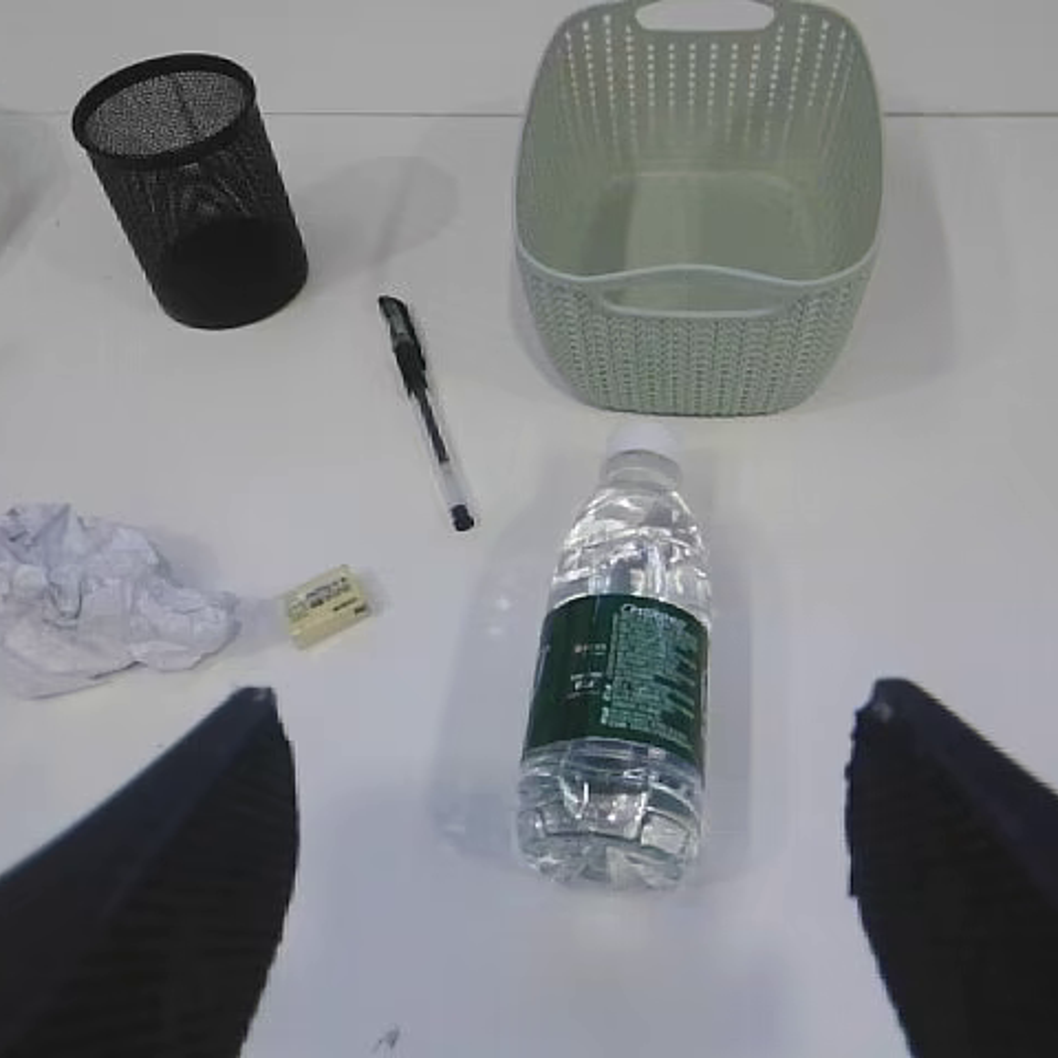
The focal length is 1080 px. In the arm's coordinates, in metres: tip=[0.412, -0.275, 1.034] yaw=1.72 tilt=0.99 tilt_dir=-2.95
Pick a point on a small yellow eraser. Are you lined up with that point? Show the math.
Small yellow eraser: at (329, 605)
Spot straight below the gripper: (610, 1013)
Offset right in the image ≈ -0.106 m
Offset up in the image ≈ 0.149 m
Image right, in the arm's axes = (cos(yaw), sin(yaw)) = (cos(1.72), sin(1.72)) = (-0.149, 0.989)
Image up, in the arm's axes = (-sin(yaw), cos(yaw)) = (-0.989, -0.149)
Move = offset right × image right + offset up × image up = -0.106 × (-0.149, 0.989) + 0.149 × (-0.989, -0.149) = (-0.132, -0.127) m
Goal = tip + move = (0.412, -0.275) + (-0.132, -0.127) = (0.280, -0.402) m
Length of the move = √((-0.132)² + (-0.127)²) = 0.183 m
Lined up (within 0.02 m)? 0.183 ≥ 0.02, so no
